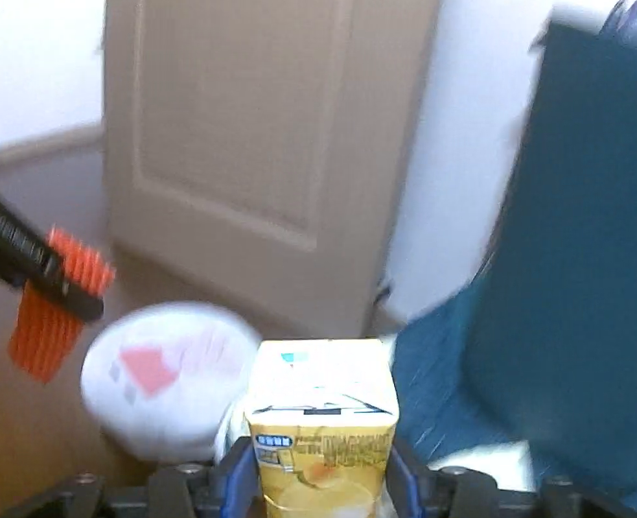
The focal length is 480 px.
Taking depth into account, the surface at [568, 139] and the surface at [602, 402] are 0.17 metres apart.
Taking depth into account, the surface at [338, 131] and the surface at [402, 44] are 0.20 metres apart.
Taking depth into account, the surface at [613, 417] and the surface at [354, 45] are 0.68 metres apart.
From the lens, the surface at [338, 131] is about 0.83 metres away.
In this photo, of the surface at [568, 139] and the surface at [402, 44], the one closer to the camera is the surface at [568, 139].
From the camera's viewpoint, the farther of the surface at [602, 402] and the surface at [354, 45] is the surface at [354, 45].
